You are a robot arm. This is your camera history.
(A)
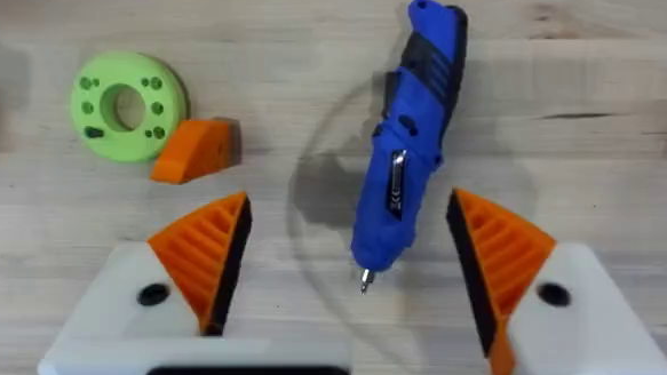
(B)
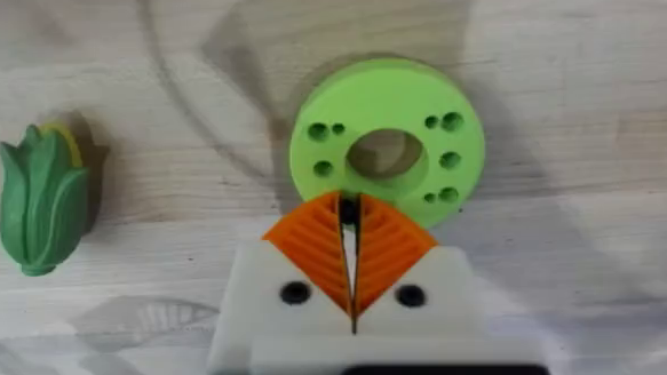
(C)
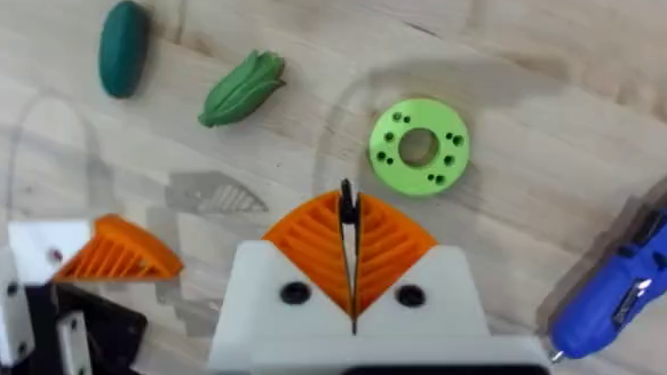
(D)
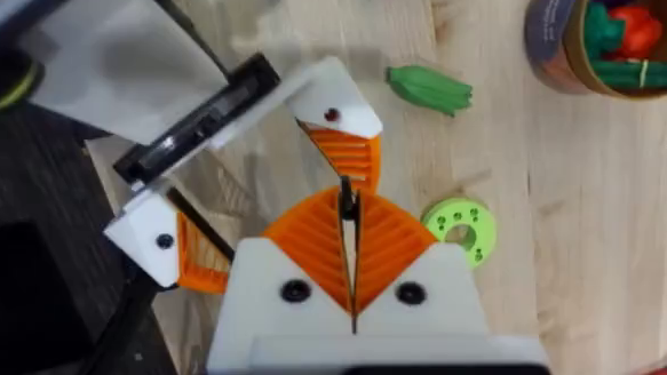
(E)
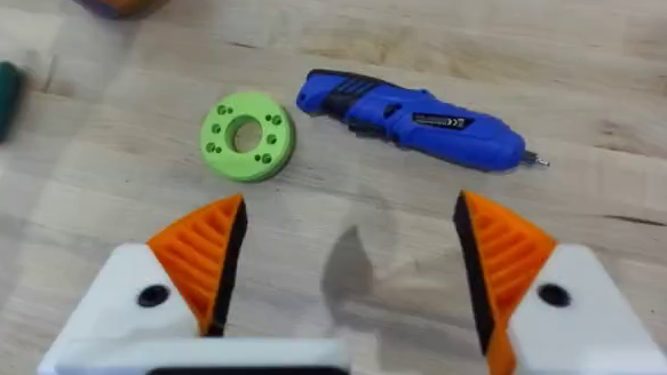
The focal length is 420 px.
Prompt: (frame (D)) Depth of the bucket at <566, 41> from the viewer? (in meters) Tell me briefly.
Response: It's 0.363m away.

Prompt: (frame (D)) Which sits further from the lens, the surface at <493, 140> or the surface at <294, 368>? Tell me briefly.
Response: Farther: the surface at <493, 140>

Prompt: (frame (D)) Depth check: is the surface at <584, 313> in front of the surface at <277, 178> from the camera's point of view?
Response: no

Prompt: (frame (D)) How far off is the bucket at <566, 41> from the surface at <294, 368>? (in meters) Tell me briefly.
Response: Close to 0.379m.

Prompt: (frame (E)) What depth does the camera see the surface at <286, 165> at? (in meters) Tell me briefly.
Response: 0.411m or so.

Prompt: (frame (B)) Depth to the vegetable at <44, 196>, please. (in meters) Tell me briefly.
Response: Close to 0.195m.

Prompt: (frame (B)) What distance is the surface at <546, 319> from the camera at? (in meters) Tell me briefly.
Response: I'd say 0.275m.

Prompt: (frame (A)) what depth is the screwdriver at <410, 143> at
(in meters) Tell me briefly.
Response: Around 0.298m.

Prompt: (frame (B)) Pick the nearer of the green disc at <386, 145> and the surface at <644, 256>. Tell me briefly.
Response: The green disc at <386, 145>, by the look of it.

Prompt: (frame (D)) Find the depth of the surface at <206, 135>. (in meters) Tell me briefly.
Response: Approximately 0.231m.

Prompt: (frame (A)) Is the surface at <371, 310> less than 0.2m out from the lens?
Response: no

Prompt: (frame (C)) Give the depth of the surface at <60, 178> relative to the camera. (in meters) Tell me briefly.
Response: It's 0.444m away.

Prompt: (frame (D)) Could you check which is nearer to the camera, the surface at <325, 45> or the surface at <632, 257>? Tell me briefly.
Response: Closer: the surface at <325, 45>

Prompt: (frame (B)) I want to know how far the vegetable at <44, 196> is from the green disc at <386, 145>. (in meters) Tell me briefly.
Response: 0.161m

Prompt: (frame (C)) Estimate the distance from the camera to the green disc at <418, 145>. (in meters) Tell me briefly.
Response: It's about 0.392m away.

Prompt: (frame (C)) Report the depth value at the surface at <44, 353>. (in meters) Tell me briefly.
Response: The depth is 0.286m.

